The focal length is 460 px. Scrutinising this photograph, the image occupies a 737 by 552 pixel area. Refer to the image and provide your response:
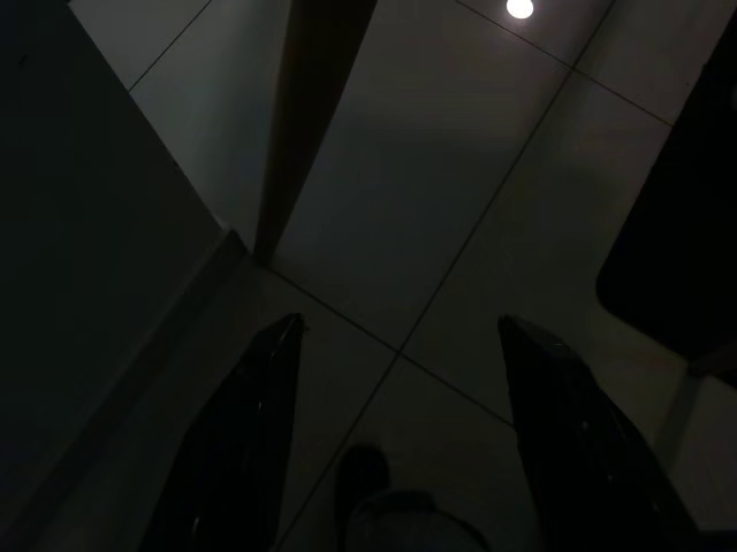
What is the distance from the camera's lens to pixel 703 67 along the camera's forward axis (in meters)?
0.83

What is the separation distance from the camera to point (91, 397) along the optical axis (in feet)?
1.69

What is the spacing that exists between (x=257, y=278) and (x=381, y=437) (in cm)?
28.4

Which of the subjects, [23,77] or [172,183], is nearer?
[23,77]

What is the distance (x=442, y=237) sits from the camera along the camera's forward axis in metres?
0.71

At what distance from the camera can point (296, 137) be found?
37.1 cm

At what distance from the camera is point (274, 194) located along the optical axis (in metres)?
0.47

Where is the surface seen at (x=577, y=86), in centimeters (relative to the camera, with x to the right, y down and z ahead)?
(36.9, -33.6, 80.6)

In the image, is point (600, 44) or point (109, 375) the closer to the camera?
point (109, 375)

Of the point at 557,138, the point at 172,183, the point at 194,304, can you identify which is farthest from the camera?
the point at 557,138

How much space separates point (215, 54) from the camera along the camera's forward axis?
774 millimetres

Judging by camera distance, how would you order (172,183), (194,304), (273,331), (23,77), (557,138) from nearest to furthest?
(273,331) < (23,77) < (172,183) < (194,304) < (557,138)

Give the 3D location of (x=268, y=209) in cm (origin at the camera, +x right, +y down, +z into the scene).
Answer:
(-11.0, -7.5, 51.2)

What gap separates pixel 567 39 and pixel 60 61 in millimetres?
831

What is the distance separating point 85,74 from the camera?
0.29m

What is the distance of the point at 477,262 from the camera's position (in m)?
0.70

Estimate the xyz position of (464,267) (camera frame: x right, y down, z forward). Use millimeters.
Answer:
(146, -15, 701)

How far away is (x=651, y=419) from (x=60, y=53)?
30.82 inches

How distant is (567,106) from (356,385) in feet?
1.96

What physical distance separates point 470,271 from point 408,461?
287 mm

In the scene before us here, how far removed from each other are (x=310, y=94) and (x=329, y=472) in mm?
487

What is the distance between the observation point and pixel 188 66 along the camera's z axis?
766 mm

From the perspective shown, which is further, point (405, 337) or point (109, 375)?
point (405, 337)
